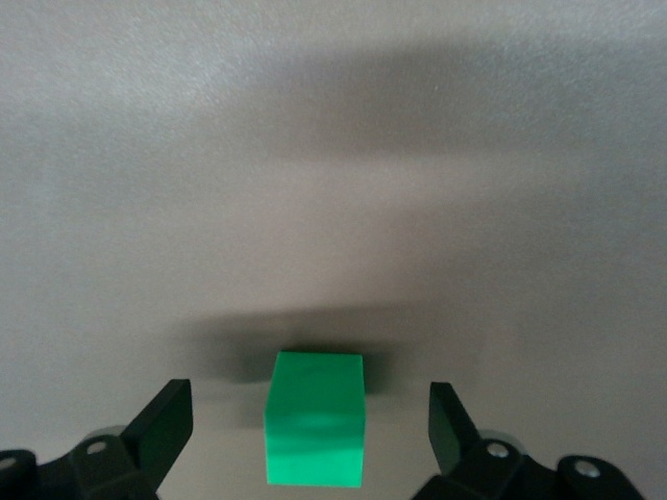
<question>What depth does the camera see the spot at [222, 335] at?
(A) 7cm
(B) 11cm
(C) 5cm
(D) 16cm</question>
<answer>(D) 16cm</answer>
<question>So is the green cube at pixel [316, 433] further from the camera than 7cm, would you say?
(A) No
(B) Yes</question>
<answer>(B) Yes</answer>
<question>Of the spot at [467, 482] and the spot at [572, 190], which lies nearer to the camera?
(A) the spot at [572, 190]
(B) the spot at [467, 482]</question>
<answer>(B) the spot at [467, 482]</answer>
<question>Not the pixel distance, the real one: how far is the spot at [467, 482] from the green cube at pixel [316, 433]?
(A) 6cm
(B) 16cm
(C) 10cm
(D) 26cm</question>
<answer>(A) 6cm</answer>
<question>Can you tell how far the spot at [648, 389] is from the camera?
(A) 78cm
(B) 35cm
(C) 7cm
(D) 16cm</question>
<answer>(D) 16cm</answer>
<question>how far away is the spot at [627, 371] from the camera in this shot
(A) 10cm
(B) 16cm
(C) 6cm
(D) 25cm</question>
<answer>(B) 16cm</answer>
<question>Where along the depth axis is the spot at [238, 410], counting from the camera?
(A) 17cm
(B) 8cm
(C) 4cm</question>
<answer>(A) 17cm</answer>
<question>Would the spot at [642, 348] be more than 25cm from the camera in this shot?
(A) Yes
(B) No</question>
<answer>(B) No</answer>
